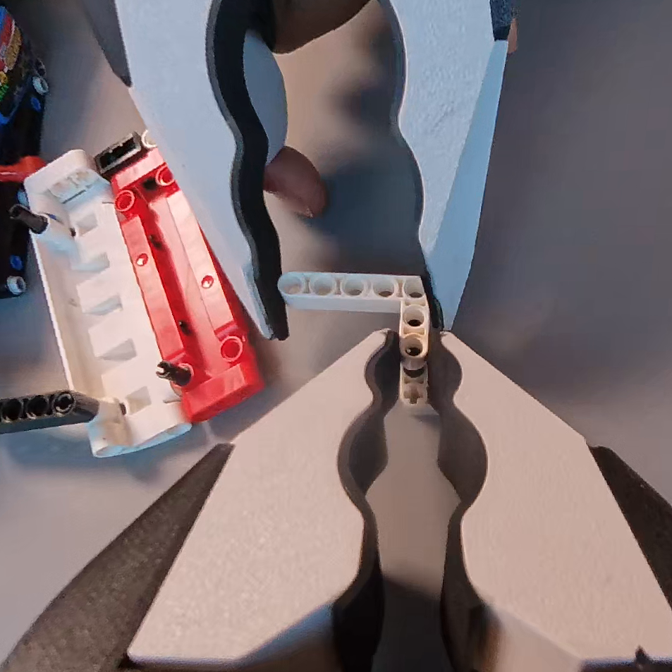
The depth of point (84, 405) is 158 mm.
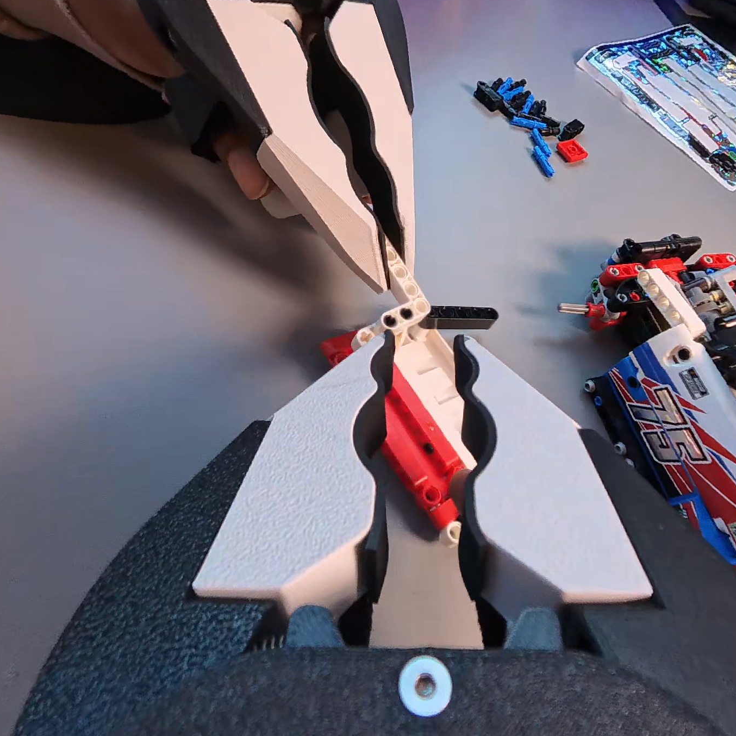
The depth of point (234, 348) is 195 mm.
